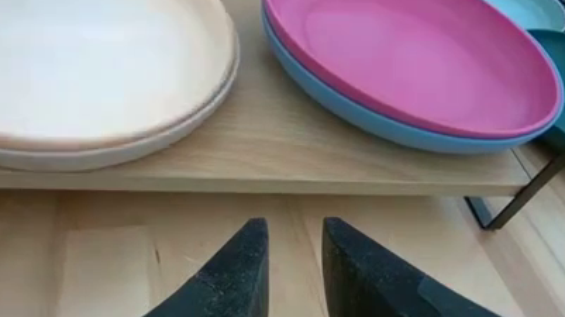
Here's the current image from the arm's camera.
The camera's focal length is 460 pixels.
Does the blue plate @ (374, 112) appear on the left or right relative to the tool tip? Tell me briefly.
Right.
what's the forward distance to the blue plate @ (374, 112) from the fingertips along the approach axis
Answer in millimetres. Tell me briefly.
Around 125 mm to go.
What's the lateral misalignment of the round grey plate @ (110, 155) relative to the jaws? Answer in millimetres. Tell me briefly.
About 76 mm to the left, I think.
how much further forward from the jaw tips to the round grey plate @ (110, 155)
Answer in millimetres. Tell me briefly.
Around 94 mm to go.
